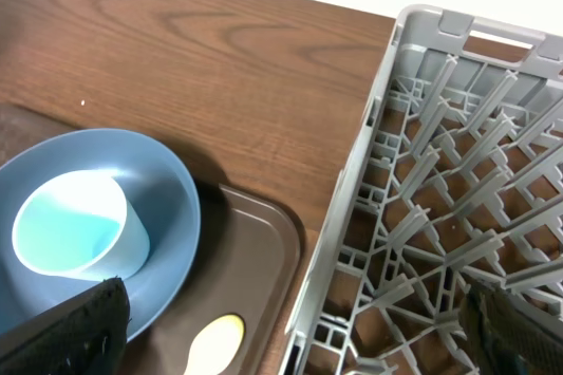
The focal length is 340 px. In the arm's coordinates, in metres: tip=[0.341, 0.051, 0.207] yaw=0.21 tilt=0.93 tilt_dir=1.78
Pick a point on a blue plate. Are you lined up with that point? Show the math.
Blue plate: at (4, 294)
Where the gripper would land, going straight down: (292, 341)
Offset right in the picture ≈ -0.242 m
Offset up in the picture ≈ 0.040 m
Picture right, in the arm's axes = (cos(yaw), sin(yaw)) = (cos(0.21), sin(0.21)) = (0.978, 0.208)
Picture up, in the arm's axes = (-sin(yaw), cos(yaw)) = (-0.208, 0.978)
Move = offset right × picture right + offset up × picture up = -0.242 × (0.978, 0.208) + 0.040 × (-0.208, 0.978) = (-0.245, -0.011) m
New position = tip + move = (0.341, 0.051) + (-0.245, -0.011) = (0.096, 0.040) m
Length of the move = √((-0.245)² + (-0.011)²) = 0.245 m
Lined up (within 0.02 m)? 0.245 ≥ 0.02, so no
